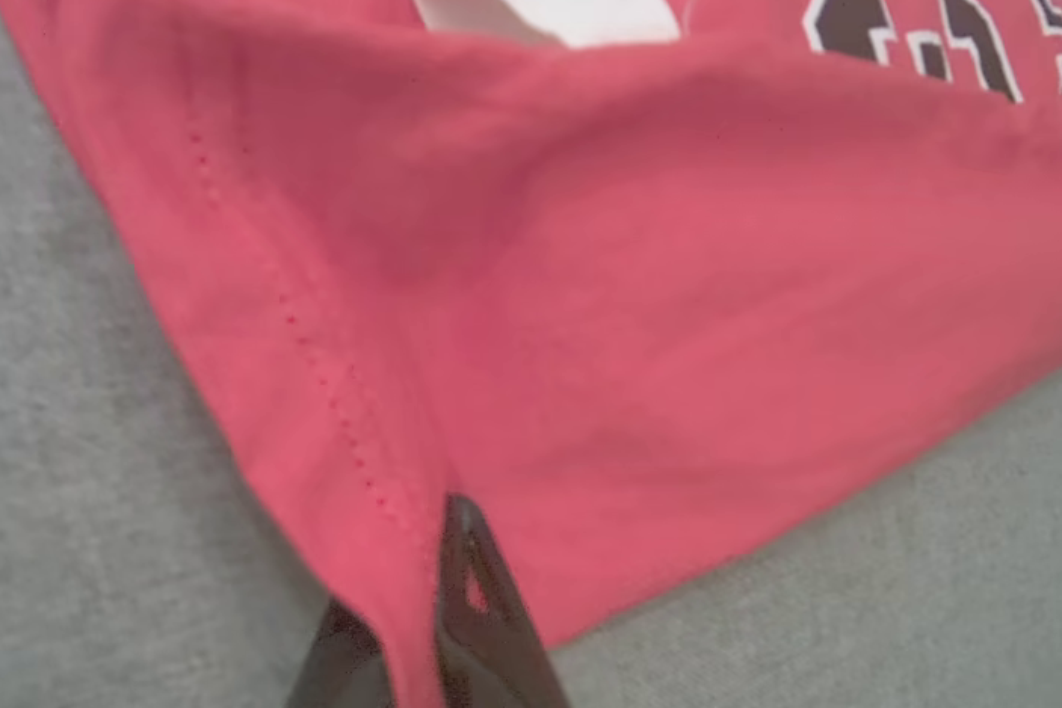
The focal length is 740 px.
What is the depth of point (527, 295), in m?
0.106
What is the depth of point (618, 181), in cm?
11.1
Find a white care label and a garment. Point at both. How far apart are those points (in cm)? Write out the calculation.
White care label: pixel (568, 0), depth ≈ 9.8 cm
Garment: pixel (623, 287), depth ≈ 11.0 cm
Difference in the image plane ≈ 3.7 cm
Depth difference = 11.0 - 9.8 = 1.2 cm
Distance = √(difference in the image plane² + depth difference²) = √(3.7² + 1.2²) = 3.9 cm
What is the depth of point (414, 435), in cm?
9.7
